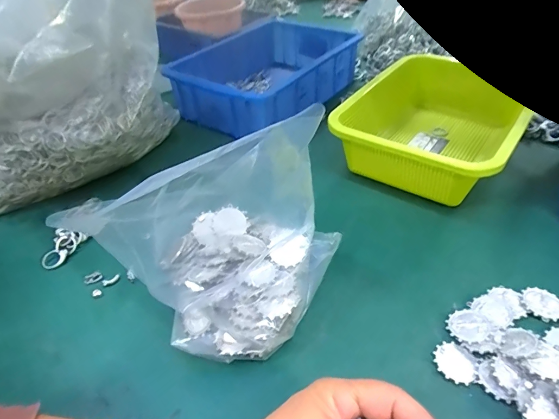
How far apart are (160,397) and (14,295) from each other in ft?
0.632

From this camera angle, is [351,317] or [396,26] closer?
[351,317]

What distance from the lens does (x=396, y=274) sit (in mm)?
367

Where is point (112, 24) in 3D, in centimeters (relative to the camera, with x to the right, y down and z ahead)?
(-18.3, -20.2, 41.6)

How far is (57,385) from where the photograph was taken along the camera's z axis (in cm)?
30.1

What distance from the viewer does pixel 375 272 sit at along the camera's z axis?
0.369m

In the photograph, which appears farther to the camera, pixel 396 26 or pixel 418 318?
pixel 396 26

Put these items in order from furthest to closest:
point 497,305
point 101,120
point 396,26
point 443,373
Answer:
1. point 396,26
2. point 101,120
3. point 497,305
4. point 443,373

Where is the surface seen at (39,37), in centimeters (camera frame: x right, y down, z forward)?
(-22.5, -16.2, 35.7)

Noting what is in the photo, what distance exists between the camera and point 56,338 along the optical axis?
32.8 cm

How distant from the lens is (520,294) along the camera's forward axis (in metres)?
0.334

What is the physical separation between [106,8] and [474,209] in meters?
0.460

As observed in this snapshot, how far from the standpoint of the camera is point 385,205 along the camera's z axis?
444mm

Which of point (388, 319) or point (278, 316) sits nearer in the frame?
point (278, 316)

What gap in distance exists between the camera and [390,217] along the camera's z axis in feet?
1.405

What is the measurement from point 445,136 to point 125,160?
1.425 ft

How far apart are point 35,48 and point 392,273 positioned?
40.0cm

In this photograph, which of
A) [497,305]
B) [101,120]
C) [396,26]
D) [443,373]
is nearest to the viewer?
[443,373]

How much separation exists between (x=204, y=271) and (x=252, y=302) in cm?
4.9

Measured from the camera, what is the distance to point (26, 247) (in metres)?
0.410

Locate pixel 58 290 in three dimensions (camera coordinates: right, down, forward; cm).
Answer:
(-21.5, 7.8, 37.0)

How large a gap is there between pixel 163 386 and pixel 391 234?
263 millimetres

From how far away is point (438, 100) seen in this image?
58.8 centimetres
